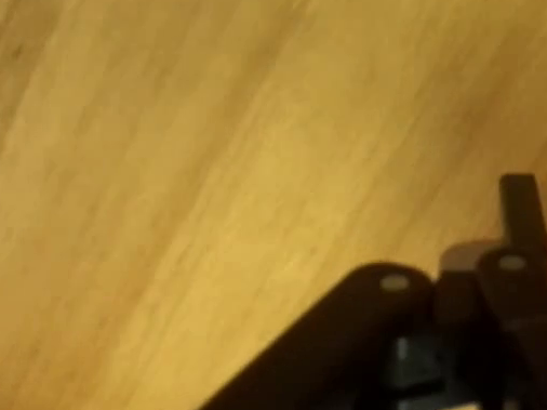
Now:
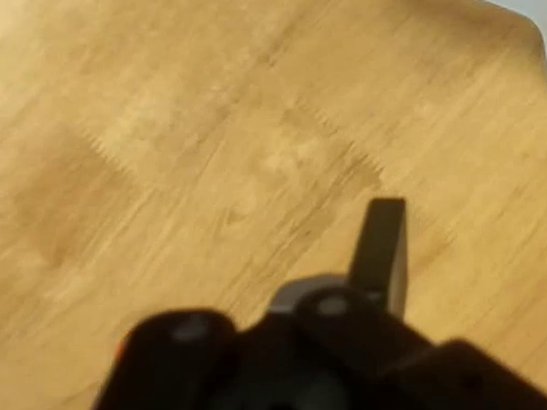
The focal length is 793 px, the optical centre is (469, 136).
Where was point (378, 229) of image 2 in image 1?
on the gripper
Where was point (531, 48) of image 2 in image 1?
out of view
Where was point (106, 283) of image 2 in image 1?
out of view
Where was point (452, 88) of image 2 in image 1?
out of view
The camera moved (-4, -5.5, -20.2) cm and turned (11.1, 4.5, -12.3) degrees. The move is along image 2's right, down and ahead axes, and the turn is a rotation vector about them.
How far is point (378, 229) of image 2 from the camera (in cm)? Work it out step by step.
Match in image 1: it moves with the camera, so can't triangulate
Depth by eye ≈ 14.1 cm
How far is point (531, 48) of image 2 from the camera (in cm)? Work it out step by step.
Match in image 1: out of view, so can't triangulate
Depth by eye ≈ 38.4 cm
